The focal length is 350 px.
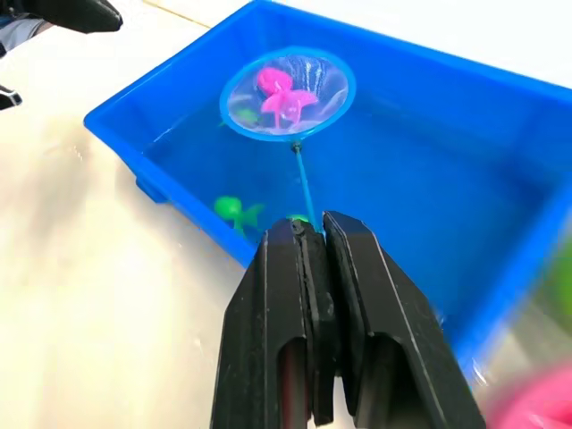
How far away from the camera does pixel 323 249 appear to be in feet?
0.252

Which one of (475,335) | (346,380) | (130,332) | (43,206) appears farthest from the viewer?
(43,206)

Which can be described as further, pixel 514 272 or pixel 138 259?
pixel 138 259

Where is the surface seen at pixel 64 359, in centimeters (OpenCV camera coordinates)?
(-16.1, 10.7, 25.0)

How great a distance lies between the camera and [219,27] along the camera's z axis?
11.70 inches

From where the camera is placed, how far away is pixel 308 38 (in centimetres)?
29.7

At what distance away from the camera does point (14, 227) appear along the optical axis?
34.1 cm

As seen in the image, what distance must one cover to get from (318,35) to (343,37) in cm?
2.8

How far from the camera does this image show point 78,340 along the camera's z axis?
256mm

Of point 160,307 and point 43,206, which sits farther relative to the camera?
point 43,206

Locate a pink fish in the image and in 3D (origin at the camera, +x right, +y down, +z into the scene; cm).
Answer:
[285, 94], at (-0.1, -6.3, 18.9)

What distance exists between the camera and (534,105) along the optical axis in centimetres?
19.6

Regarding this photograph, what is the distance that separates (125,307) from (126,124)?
14.3cm

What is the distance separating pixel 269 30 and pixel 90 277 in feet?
0.869

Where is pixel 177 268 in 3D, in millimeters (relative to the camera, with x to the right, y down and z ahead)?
(-84, 44, 269)

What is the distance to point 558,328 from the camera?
186 mm

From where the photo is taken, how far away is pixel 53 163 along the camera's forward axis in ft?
1.268

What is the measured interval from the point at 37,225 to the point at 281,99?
0.954 feet
